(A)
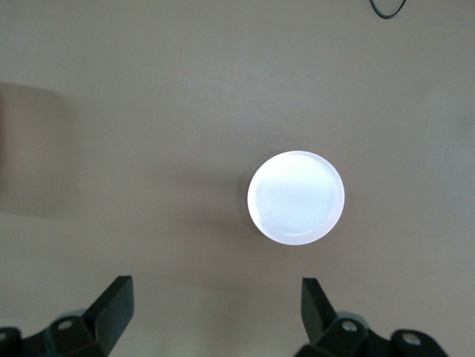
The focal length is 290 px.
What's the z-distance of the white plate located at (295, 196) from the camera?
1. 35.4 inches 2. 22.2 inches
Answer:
2
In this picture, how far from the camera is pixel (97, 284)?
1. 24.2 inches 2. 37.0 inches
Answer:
1
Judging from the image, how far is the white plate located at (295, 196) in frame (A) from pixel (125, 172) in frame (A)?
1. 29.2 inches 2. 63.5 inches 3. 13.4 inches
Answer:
3
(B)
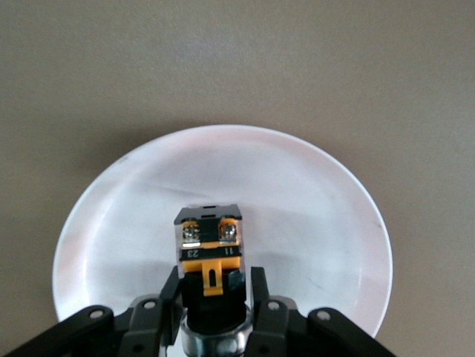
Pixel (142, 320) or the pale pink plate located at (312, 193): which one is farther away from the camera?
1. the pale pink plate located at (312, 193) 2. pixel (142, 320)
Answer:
1
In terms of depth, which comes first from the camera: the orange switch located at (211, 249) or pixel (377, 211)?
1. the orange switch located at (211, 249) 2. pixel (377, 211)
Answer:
1
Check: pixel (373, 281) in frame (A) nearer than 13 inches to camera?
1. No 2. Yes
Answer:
1
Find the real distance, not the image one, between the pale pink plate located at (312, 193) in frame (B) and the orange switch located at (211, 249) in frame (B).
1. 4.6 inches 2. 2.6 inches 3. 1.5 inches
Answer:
2
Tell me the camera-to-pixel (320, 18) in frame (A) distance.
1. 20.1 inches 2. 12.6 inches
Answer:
1
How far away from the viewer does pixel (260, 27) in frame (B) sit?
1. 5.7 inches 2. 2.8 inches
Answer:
1
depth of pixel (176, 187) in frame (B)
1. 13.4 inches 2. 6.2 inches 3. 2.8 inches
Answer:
2
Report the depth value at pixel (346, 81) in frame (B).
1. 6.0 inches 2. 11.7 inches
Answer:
1
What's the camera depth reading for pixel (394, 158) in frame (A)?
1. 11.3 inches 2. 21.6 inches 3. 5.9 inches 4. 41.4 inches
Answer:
2
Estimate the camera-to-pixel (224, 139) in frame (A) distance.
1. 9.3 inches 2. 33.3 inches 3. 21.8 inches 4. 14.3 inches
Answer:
3
